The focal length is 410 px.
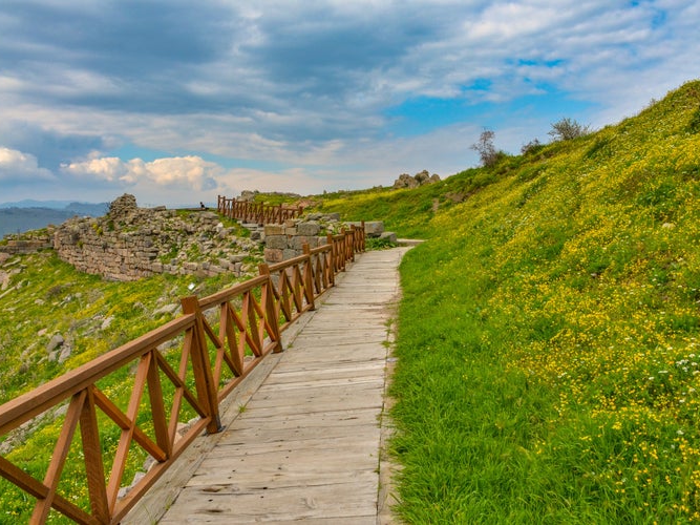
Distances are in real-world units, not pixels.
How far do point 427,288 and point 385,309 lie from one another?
1362 millimetres

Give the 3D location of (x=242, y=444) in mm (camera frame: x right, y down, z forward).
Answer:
(-1163, 1977, 4497)

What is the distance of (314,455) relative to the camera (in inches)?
164

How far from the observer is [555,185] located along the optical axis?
14.5 m

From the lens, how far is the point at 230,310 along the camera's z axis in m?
5.59

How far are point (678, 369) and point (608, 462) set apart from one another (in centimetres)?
148

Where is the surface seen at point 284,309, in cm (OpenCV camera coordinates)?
(-135, 97, 861)

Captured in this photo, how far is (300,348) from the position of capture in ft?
24.8

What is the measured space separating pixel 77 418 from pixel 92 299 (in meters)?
25.5

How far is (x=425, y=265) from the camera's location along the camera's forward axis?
43.6 ft

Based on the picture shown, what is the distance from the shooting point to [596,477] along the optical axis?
3.10m

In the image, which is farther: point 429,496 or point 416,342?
point 416,342

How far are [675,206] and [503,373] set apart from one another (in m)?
5.17

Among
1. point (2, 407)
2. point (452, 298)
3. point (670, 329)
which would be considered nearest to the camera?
point (2, 407)

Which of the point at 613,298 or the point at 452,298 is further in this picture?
the point at 452,298

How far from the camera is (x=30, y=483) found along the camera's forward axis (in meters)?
2.40

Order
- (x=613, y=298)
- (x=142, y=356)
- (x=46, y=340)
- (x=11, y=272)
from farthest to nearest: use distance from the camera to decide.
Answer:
(x=11, y=272)
(x=46, y=340)
(x=613, y=298)
(x=142, y=356)

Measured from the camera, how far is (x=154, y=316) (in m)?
16.5

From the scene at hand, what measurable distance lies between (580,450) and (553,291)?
3.82 metres

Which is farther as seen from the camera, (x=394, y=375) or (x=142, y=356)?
(x=394, y=375)

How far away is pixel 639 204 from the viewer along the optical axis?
8140 mm

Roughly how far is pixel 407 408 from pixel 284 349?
3375 mm

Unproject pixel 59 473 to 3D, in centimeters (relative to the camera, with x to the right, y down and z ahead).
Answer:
(-183, 133, 261)
